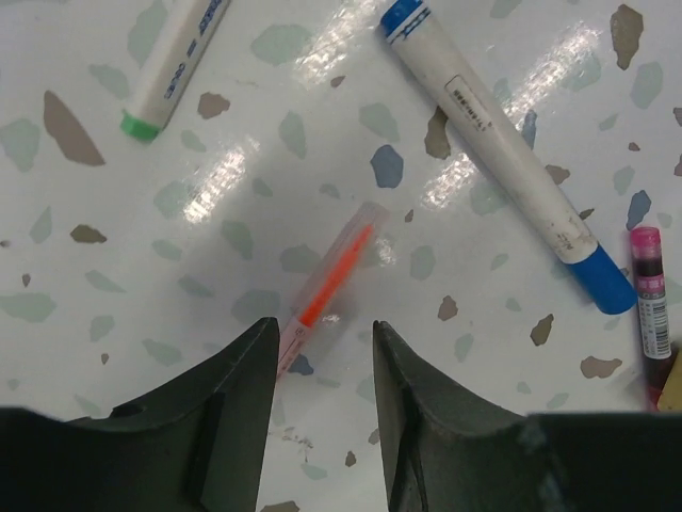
Is the distance from the camera to the point at (199, 267) smaller than the distance from the camera to the point at (460, 392)?
Nope.
Looking at this photo, what's the depth of the point at (620, 85)?
15.1 centimeters, roughly.
Work out how far the point at (246, 157) is from the camera's viewpoint.
Somewhere near 14.9 centimeters.
